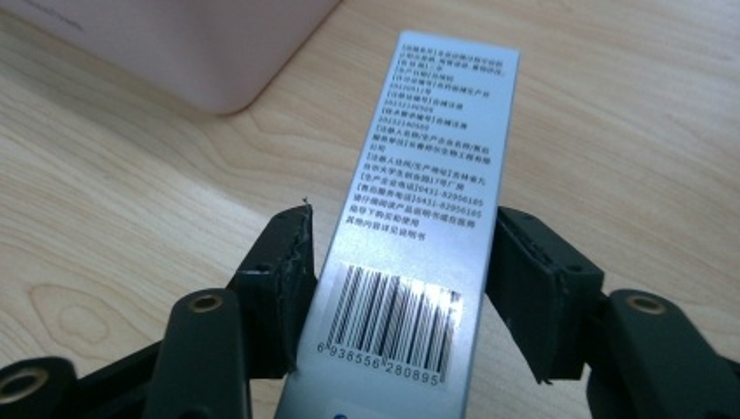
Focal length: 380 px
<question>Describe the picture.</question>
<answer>A black two-jawed gripper holds a slim silvery box with Chinese text and a barcode over a light wood-grain surface, with part of a pale pink object at the top left.</answer>
<question>Along the viewing direction, how far away is the point at 681,285? I need it in inches. Round it. Leave out the unit.</question>
<answer>6</answer>
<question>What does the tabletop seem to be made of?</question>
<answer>It seems to be made of light wood or a wood-look laminate.</answer>
<question>how far is the point at 449,224 from the point at 191,65 in real life
I need it in inches. Round it. Leave out the unit.</question>
<answer>6</answer>
